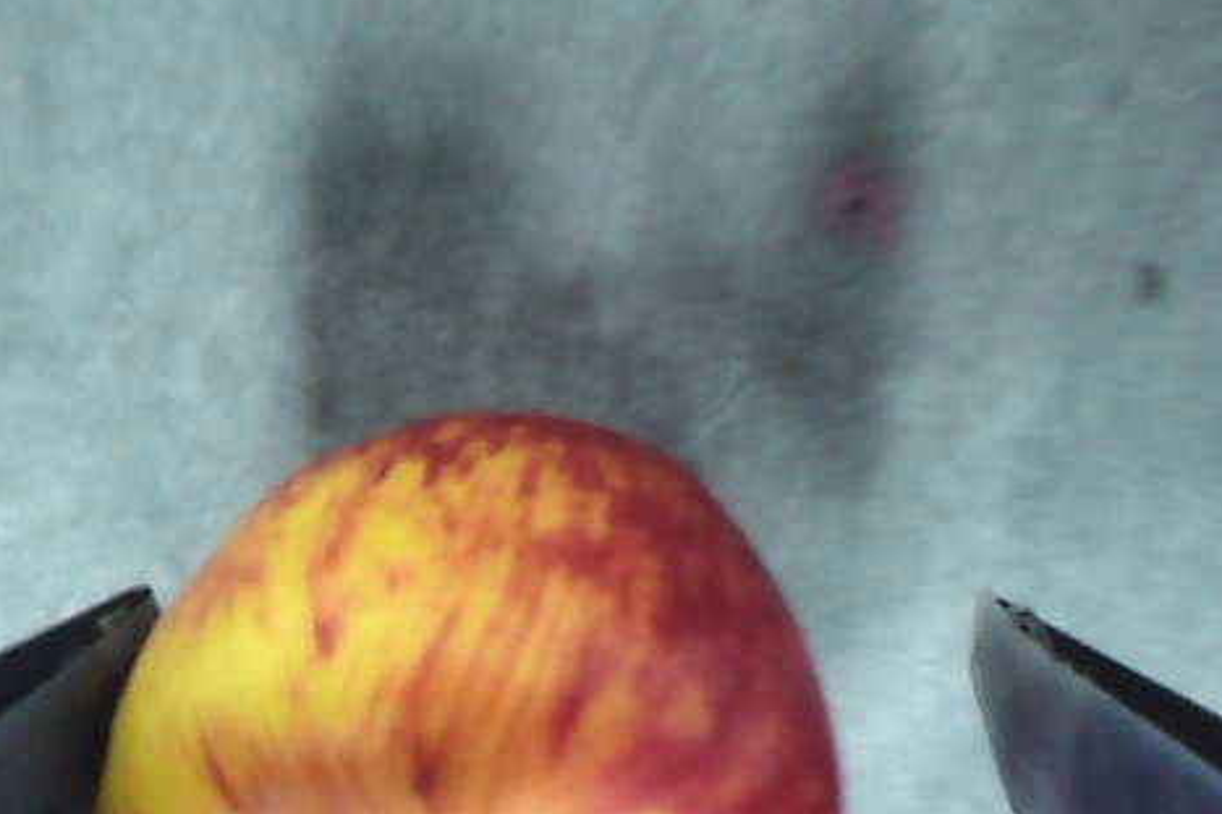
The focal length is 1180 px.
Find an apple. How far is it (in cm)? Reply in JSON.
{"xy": [482, 700], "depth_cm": 9.2}
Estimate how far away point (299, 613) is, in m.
0.096
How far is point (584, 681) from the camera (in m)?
0.093
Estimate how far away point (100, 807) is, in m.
0.104
